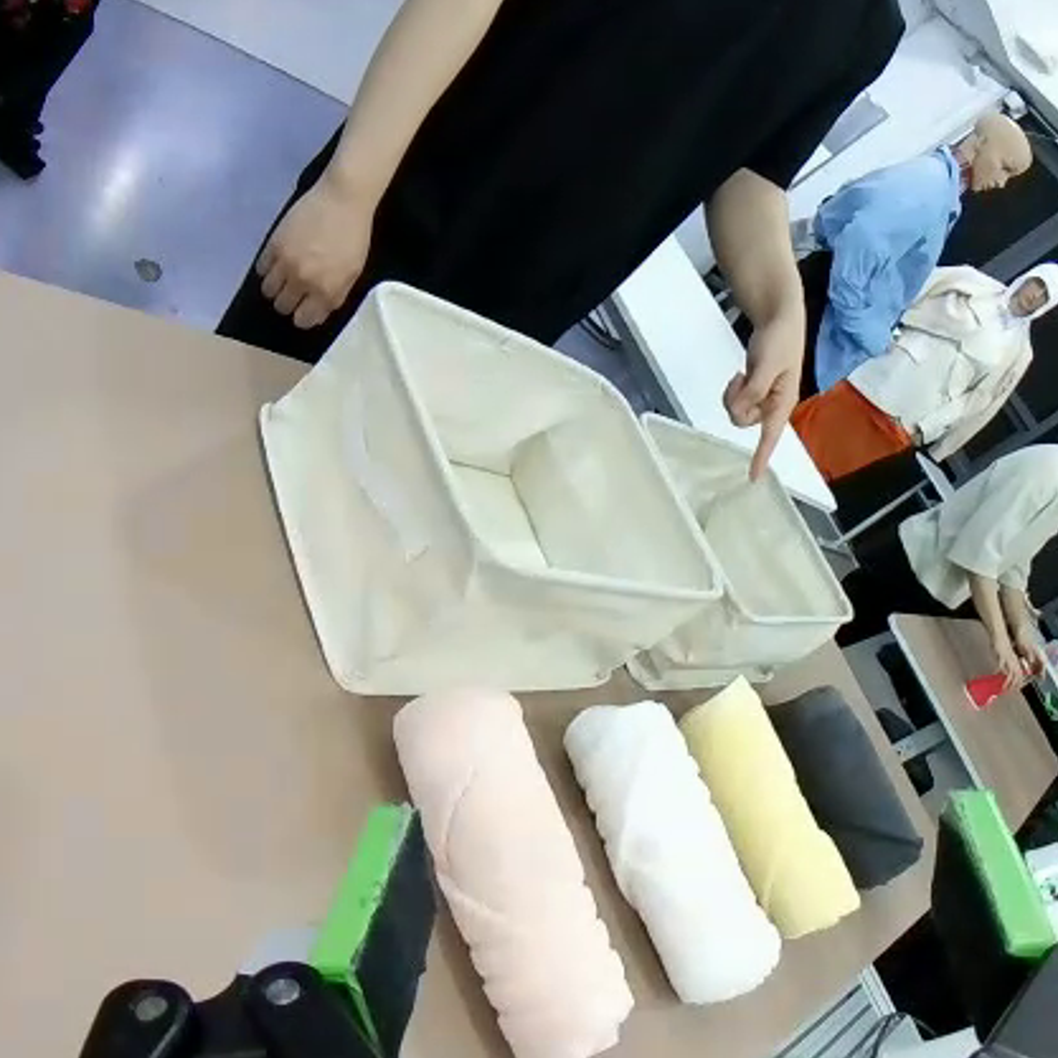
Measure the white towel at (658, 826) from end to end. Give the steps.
True size ≈ 21.3 cm
Opposite edges: (600, 706), (740, 994)
Apparent size = √((740 - 600)² + (994 - 706)²) = 320 px
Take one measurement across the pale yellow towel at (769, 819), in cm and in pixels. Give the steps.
True size ≈ 20.4 cm
Opposite edges: (711, 702), (823, 927)
Apparent size = √((823 - 711)² + (927 - 702)²) = 251 px
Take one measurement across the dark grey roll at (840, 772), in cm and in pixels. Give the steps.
True size ≈ 20.2 cm
Opposite edges: (802, 697), (892, 876)
Apparent size = √((892 - 802)² + (876 - 697)²) = 200 px
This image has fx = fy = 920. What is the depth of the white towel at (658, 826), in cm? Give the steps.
Depth = focal length · true size / apparent size = 920 · 21.3 / 320 = 61.2 cm
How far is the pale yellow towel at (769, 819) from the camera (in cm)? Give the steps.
Depth = focal length · true size / apparent size = 920 · 20.4 / 251 = 74.8 cm
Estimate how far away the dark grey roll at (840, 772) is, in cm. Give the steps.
Depth = focal length · true size / apparent size = 920 · 20.2 / 200 = 92.9 cm
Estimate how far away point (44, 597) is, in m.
0.370
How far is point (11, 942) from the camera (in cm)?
27.2
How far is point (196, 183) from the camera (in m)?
1.804
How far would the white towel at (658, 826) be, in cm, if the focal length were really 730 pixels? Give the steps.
Depth = focal length · true size / apparent size = 730 · 21.3 / 320 = 48.6 cm
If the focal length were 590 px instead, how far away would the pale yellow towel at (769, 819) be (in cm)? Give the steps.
Depth = focal length · true size / apparent size = 590 · 20.4 / 251 = 48.0 cm
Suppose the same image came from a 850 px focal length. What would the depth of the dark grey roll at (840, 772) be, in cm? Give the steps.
Depth = focal length · true size / apparent size = 850 · 20.2 / 200 = 85.8 cm
